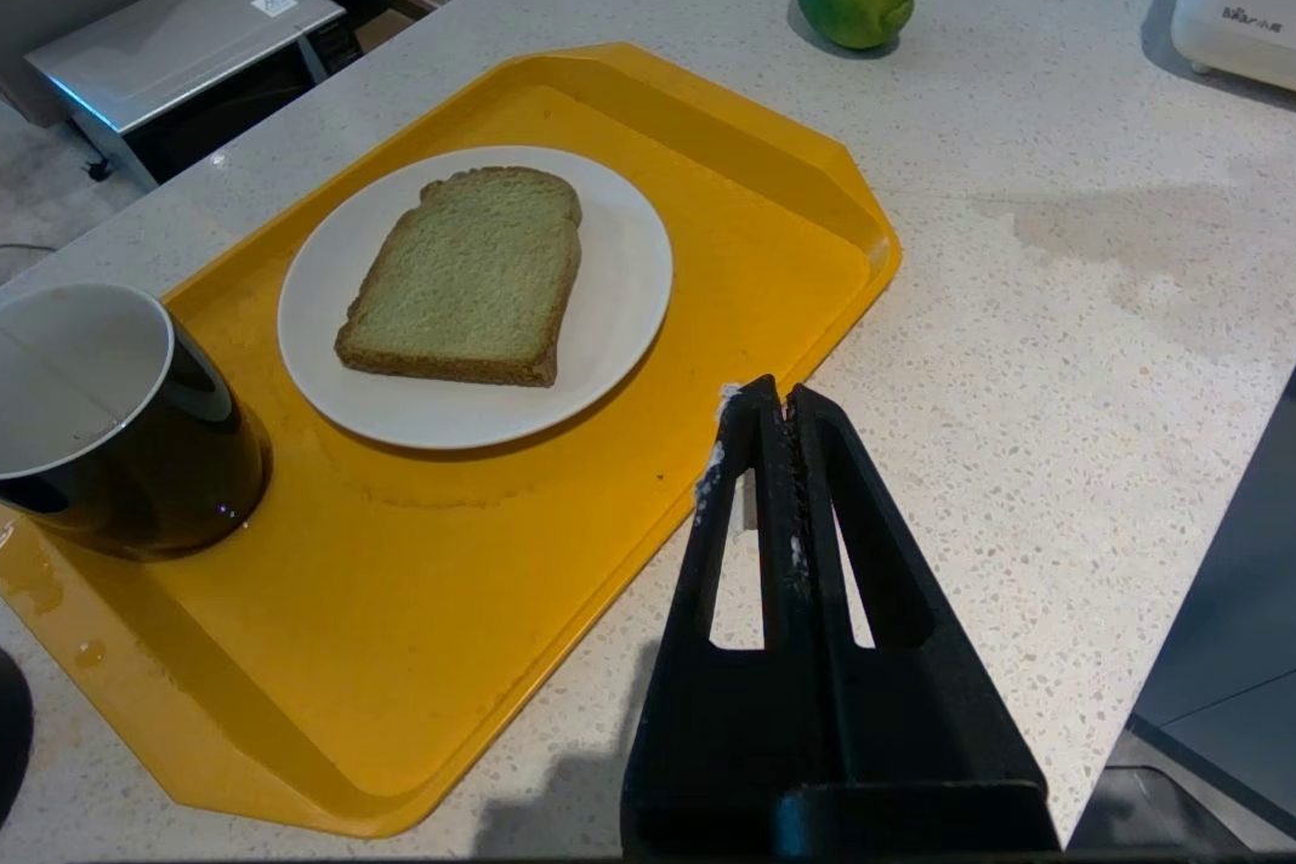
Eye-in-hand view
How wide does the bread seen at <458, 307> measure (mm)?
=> 102
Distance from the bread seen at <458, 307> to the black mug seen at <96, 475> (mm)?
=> 162
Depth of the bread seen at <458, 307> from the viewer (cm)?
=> 38.7
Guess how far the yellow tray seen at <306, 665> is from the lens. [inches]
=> 12.8
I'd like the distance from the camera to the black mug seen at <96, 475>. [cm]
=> 28.6
